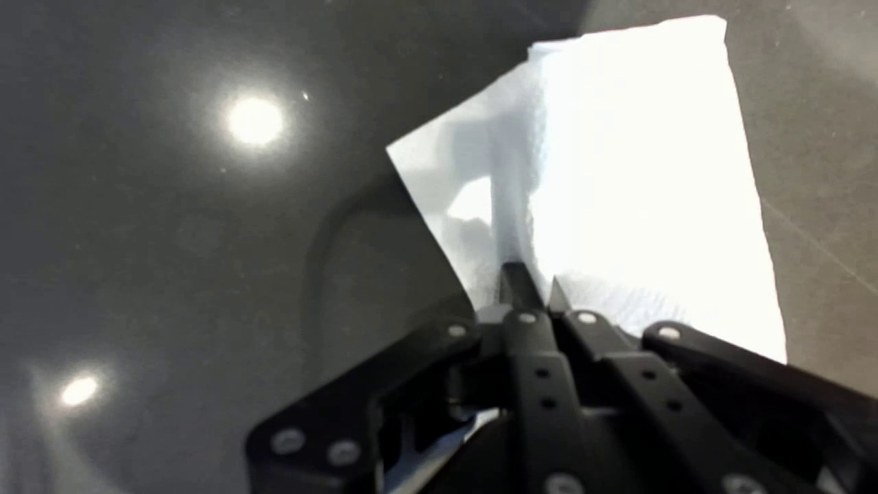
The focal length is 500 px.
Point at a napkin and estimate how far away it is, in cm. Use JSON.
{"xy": [577, 175], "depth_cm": 15.6}
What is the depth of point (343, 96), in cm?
16.1
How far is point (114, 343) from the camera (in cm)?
17.2
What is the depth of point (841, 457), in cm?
9.1
